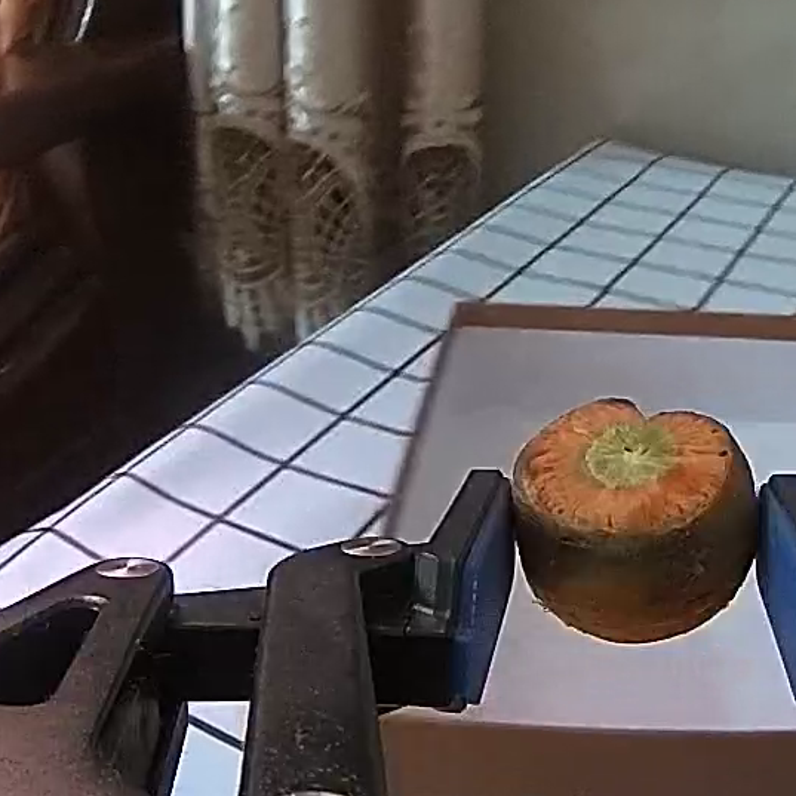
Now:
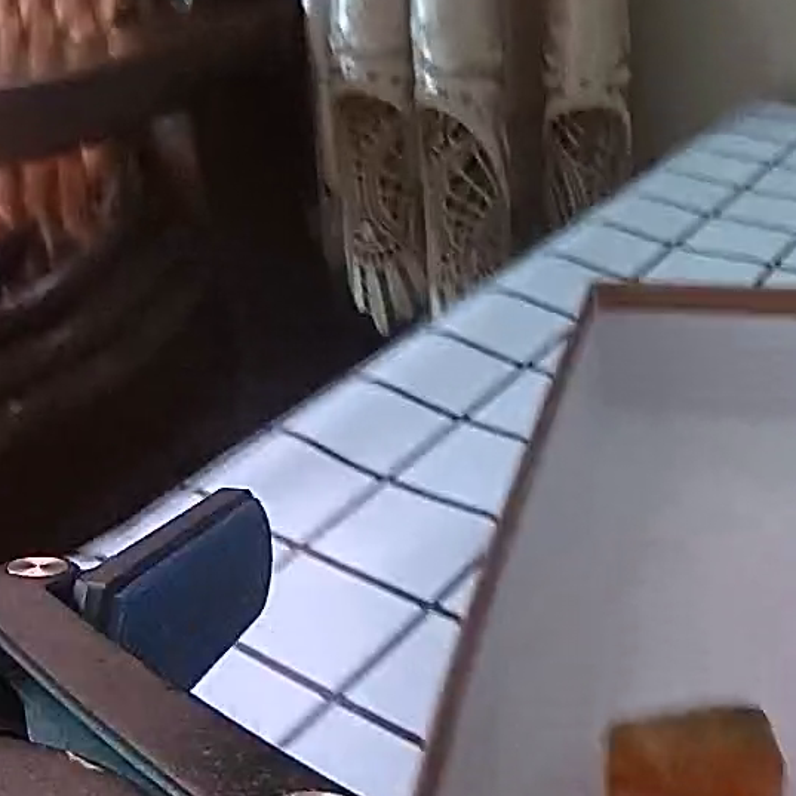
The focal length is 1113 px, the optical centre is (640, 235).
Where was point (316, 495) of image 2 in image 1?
[222, 479]
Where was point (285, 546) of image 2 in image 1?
[204, 518]
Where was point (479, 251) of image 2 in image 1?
[342, 274]
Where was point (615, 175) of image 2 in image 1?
[466, 207]
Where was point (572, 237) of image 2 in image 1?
[429, 262]
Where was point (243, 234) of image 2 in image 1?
[125, 256]
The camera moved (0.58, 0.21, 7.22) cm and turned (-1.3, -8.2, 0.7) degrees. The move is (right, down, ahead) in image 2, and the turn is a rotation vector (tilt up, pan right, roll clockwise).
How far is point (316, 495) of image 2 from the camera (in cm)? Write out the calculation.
In image 1: (222, 479)
Lens distortion: too large to triangulate
Depth ≈ 31.2 cm
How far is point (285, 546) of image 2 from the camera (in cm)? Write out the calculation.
In image 1: (204, 518)
Lens distortion: too large to triangulate
Depth ≈ 29.0 cm
